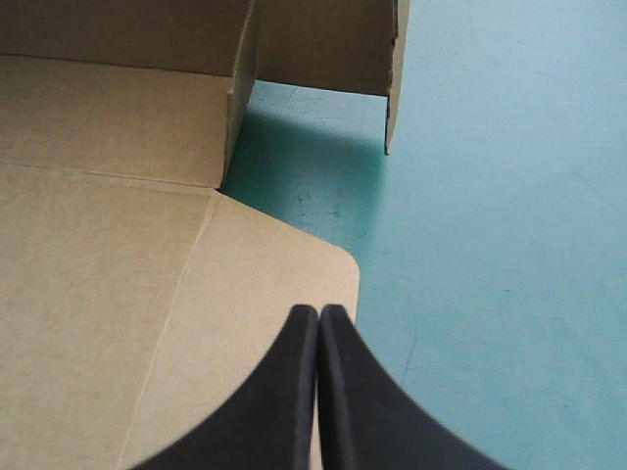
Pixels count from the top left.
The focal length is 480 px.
Tell me the distance from the viewpoint to the surface at (414, 204). Measure in centimeters. Number only.
Answer: 31.3
Need to know if the surface at (428, 52) is further from the camera than the surface at (513, 280).
Answer: yes
From where this photo was taken, how far away is the surface at (605, 406) (centimeters)? Number only.
Answer: 24.0
What is the depth value of the surface at (403, 430) (centimeters)? Number only.
Answer: 6.9
Is the surface at (446, 270) or is the surface at (453, 25) the farther one from the camera?
Answer: surface at (453, 25)
Please determine how far apart the surface at (513, 280) and the surface at (414, 204) are. Measure in centimeters. Number only.
Answer: 7.4
